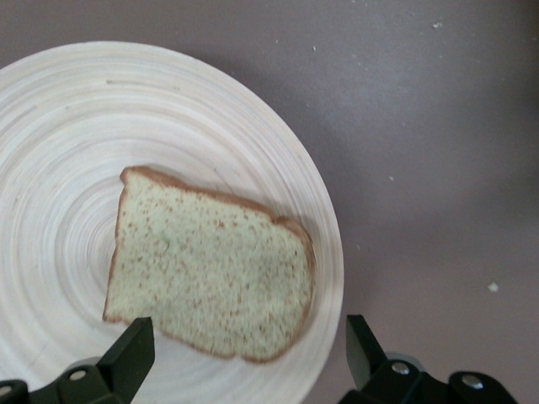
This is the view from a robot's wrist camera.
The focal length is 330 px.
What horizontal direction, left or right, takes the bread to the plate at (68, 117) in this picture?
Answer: left
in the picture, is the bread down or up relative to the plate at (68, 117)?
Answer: down
